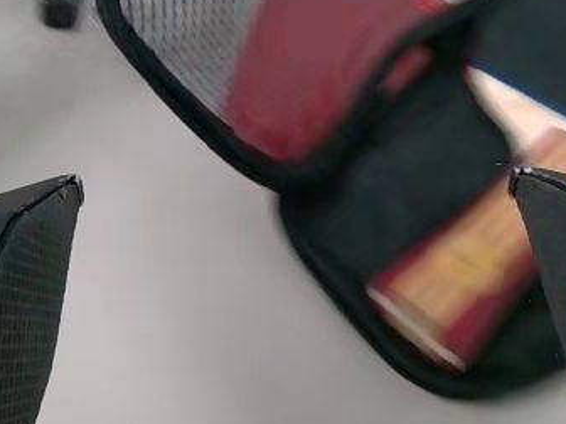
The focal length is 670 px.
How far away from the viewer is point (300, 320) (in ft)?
0.91

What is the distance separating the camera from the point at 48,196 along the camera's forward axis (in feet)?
0.29

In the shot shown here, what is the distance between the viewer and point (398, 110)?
28.2 cm

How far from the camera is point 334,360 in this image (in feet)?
0.87

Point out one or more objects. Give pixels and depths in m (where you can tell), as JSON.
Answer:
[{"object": "wooden handle", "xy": [489, 248], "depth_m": 0.240}, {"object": "lid", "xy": [268, 21]}]

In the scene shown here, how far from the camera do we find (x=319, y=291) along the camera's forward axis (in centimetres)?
28.2

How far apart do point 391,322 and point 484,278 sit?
0.03 m

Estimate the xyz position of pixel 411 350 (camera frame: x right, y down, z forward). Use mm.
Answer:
(43, 46, 235)

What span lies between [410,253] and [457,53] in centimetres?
10.1

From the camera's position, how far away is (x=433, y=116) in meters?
0.28

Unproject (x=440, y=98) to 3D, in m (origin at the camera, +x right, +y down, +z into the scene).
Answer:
(0.066, -0.048, 0.283)

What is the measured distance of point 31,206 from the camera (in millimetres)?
84

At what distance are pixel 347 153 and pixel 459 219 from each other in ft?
0.17

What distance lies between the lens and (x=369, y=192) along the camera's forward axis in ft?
0.87

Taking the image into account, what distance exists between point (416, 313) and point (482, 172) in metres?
0.07
